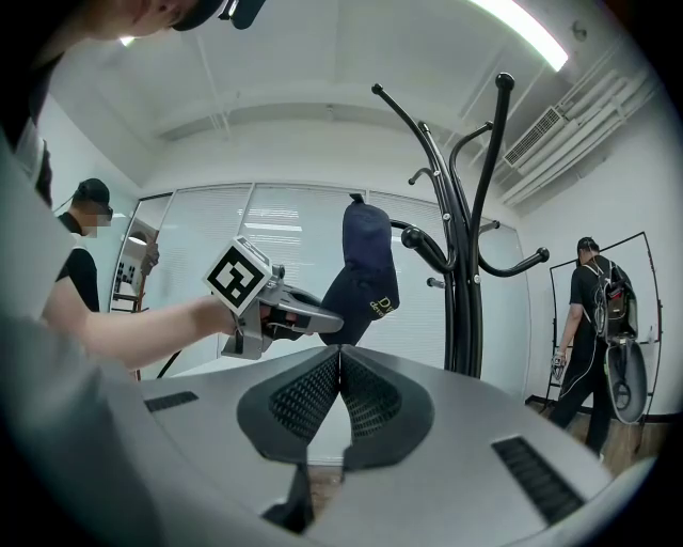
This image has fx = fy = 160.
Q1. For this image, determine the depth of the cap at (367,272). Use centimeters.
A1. 21.3 cm

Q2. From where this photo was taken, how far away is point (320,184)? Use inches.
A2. 53.0 in

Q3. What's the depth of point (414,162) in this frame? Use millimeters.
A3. 1563 mm

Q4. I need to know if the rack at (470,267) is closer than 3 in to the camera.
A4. no

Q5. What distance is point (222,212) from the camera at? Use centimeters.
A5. 122.7 cm

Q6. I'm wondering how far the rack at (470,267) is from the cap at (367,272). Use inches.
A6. 5.3 in

